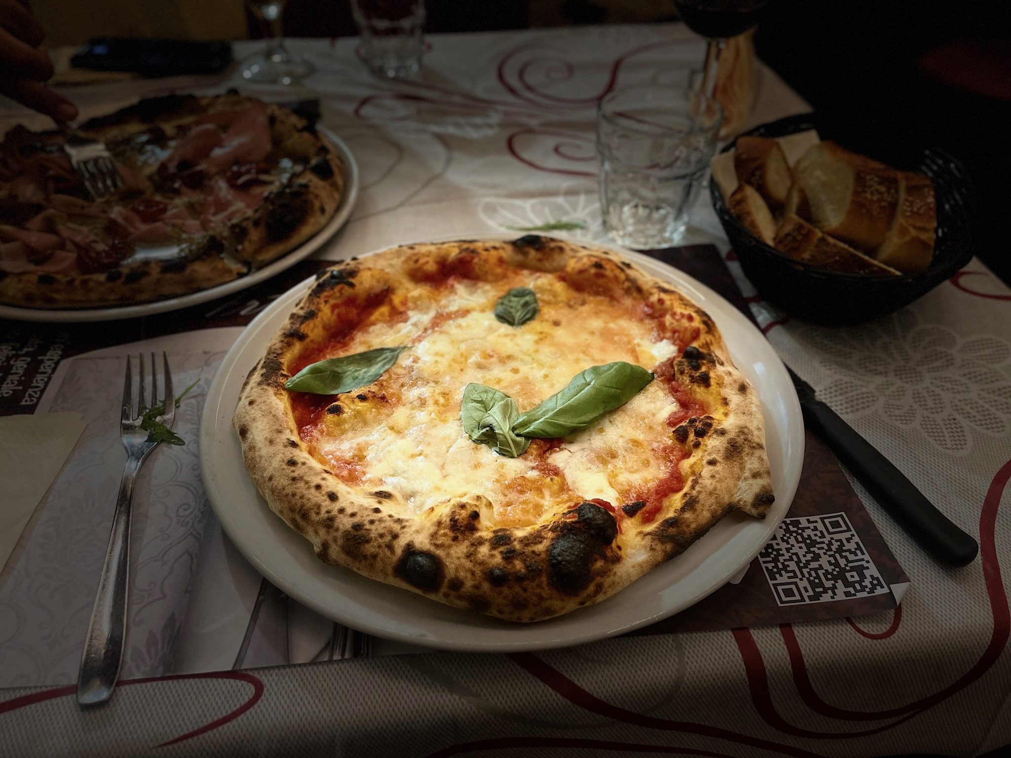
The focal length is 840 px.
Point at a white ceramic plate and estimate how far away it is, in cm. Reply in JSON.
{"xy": [463, 624], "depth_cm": 41.1}
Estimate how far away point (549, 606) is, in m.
0.404
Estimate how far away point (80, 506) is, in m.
0.492
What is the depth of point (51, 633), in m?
0.428
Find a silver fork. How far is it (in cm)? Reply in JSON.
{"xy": [119, 541], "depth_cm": 45.4}
